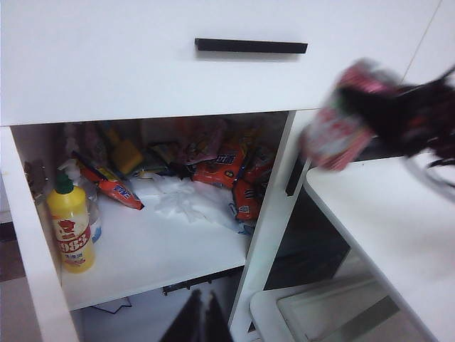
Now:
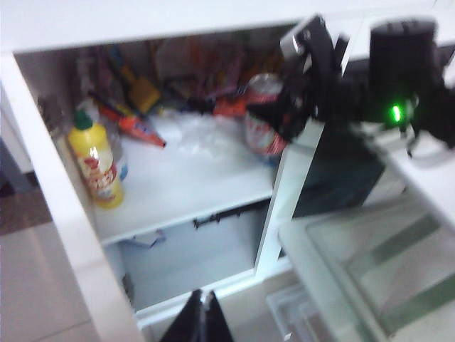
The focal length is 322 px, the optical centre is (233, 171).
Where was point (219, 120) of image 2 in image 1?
[198, 185]
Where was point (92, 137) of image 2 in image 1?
[70, 200]
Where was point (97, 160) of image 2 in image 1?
[72, 224]
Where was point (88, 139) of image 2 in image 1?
[67, 202]
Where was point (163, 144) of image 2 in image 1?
[141, 207]
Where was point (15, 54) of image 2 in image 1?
[11, 126]
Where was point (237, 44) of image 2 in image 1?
[219, 118]
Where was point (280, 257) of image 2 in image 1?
[250, 330]
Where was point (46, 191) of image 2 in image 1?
[28, 270]
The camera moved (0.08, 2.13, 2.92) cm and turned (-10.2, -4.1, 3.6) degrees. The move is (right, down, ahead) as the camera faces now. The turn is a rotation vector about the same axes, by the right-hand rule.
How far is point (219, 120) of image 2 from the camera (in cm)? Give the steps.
In image 1: (198, 185)
Lens distortion: small
Without the rotation = (198, 185) rotated by (10.2, 4.1, -3.6) degrees = (220, 129)
Disparity in y = 129 − 120 = 9 px, too small to triangulate
Depth by eye ≈ 85.5 cm
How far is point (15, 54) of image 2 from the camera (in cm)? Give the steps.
In image 1: (11, 126)
Lens distortion: small
Without the rotation = (11, 126) rotated by (10.2, 4.1, -3.6) degrees = (32, 82)
Disparity in y = 82 − 54 = 28 px
Pixels from centre = 82 − 171 = -89 px
Depth = (focal length × move down − pixels from centre × move ahead) / disparity = (322 × 2.13 − (-89) × 2.92) / 28 = (685.86 − (-259.88)) / 28 = 945.74 / 28 = 33.8 cm
